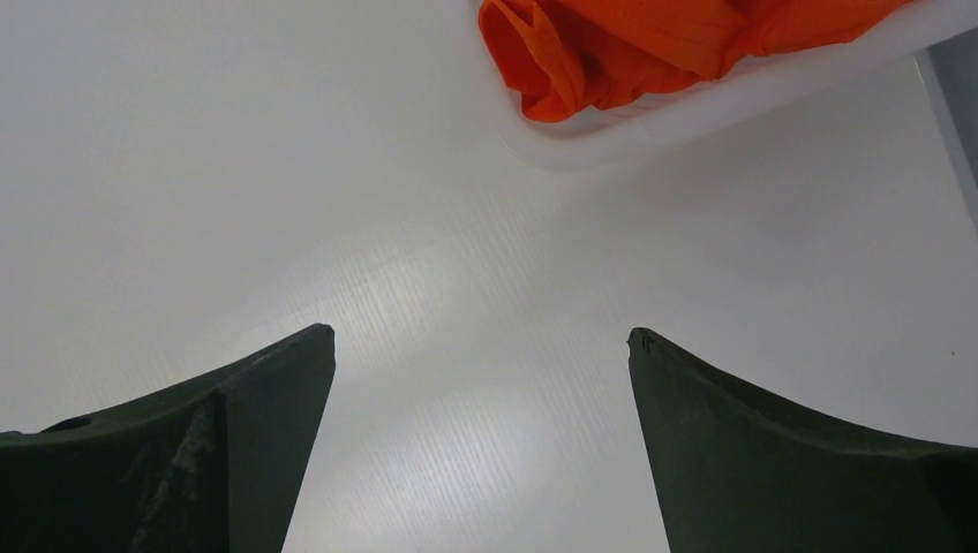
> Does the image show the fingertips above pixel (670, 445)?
Yes
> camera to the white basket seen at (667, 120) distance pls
21 centimeters
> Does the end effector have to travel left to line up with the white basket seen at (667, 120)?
No
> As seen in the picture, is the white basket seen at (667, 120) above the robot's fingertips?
Yes
